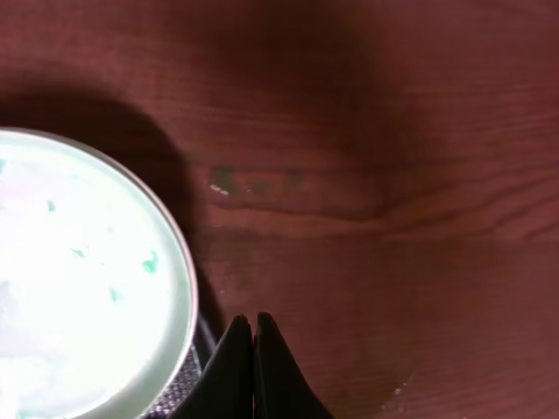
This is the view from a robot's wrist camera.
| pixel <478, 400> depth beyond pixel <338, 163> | 6.2 cm |
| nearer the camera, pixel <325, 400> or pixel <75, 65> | pixel <75, 65> |
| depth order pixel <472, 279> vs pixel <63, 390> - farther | pixel <472, 279> |
